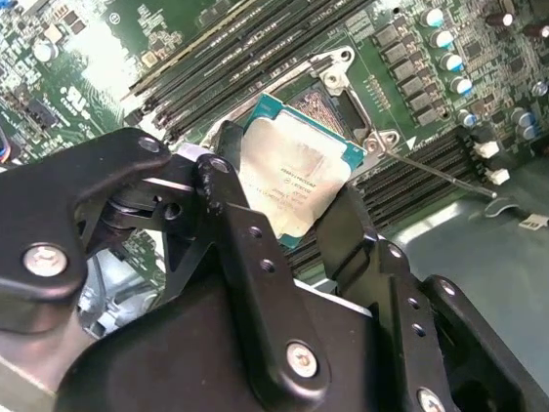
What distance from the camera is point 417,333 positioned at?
0.291 feet

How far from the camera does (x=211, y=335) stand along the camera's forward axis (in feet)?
0.22

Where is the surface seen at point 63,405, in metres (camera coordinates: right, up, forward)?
(-0.028, -0.026, 0.050)

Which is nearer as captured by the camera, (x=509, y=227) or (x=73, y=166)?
(x=73, y=166)

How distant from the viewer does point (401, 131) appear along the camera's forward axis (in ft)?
0.75

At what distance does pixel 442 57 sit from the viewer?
20.8 cm

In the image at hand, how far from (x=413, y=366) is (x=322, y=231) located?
0.08 metres

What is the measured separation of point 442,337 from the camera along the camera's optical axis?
109 millimetres

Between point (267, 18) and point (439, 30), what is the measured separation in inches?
3.55

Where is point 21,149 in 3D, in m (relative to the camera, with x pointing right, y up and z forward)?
(-0.151, 0.034, 0.222)

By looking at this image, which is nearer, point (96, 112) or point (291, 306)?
point (291, 306)

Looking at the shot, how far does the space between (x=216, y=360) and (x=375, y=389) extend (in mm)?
33

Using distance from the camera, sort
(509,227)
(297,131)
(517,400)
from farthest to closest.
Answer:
(509,227), (297,131), (517,400)

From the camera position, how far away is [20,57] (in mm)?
197

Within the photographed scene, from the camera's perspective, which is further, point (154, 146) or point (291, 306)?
point (154, 146)

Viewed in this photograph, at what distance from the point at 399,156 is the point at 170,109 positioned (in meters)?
0.13

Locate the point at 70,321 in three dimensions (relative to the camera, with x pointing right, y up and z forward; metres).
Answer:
(-0.034, -0.019, 0.063)

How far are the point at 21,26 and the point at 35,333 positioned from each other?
197 mm

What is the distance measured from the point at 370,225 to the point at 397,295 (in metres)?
0.04

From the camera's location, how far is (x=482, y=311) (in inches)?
7.64

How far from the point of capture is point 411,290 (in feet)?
0.33

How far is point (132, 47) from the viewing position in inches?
7.79

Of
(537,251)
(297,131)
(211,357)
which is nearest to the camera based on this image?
(211,357)
